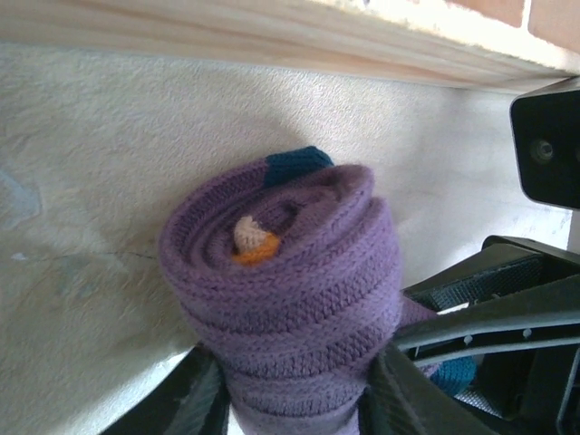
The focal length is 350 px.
Input: Camera distance of the spot at (53, 126)?
Output: 7.0 cm
Input: Camera distance of the spot at (173, 347)?
Output: 9.7 cm
Input: Camera distance of the spot at (141, 198)?
Output: 8.4 cm
Input: Camera distance of the spot at (285, 90)?
Output: 10.4 cm
